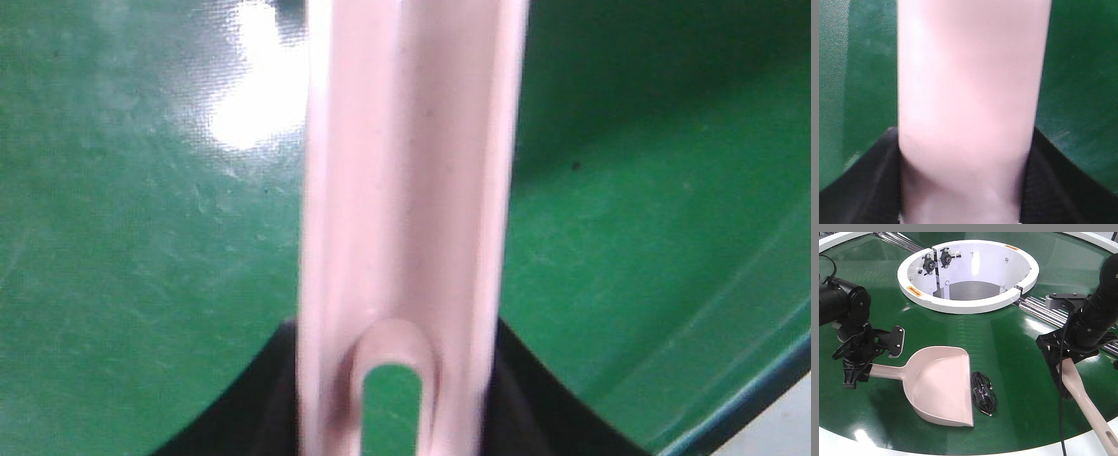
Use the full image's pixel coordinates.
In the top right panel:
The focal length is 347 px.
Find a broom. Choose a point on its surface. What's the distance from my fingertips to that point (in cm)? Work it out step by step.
Where the fingertips would meet: pixel (960, 150), depth: about 12.0 cm
Broom: pixel (971, 61), depth: about 8.3 cm
Forward = object depth - fingertip depth = 8.3 - 12.0 = -3.7 cm
Right of the fingertips: about 0.3 cm
Down from the fingertips: about -3.1 cm
Total distance = sqrt(forward^2 + right^2 + down^2) = sqrt((-3.7)^2 + 0.3^2 + (-3.1)^2) = 4.8 cm
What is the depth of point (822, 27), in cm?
26.0
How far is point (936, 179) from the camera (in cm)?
9.6
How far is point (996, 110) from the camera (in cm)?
8.9
